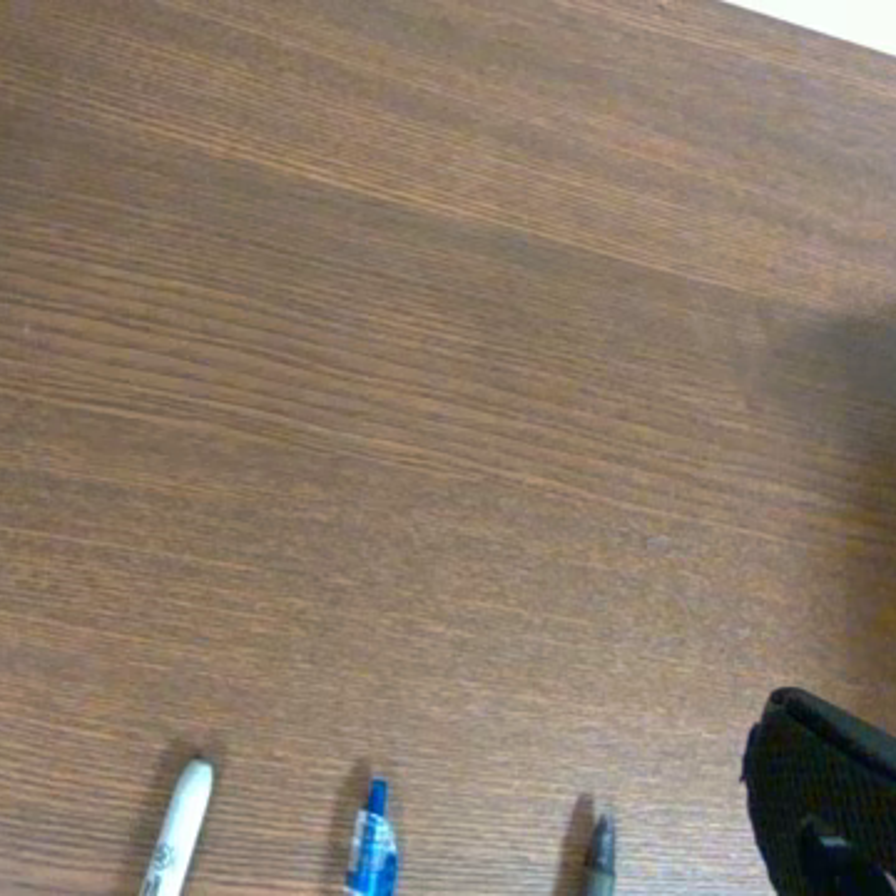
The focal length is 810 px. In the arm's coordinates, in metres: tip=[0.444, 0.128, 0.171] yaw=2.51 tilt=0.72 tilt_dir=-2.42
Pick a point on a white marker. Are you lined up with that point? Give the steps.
White marker: pixel (195, 787)
Spot straight below the gripper: (261, 679)
Error right in the picture ~ -0.020 m
Error up in the picture ~ -0.032 m
Picture right, in the arm's axes = (cos(yaw), sin(yaw)) = (cos(2.51), sin(2.51)) = (-0.807, 0.590)
Picture up, in the arm's axes = (-sin(yaw), cos(yaw)) = (-0.590, -0.807)
Move = error right * picture right + error up * picture up = -0.020 * (-0.807, 0.590) + (-0.032) * (-0.590, -0.807) = (0.035, 0.014) m
Target = tip + move = (0.444, 0.128) + (0.035, 0.014) = (0.479, 0.142) m
Length of the move = sqrt(0.035**2 + 0.014**2) = 0.038 m
Lined up (within 0.02 m)? 0.038 >= 0.02, so no
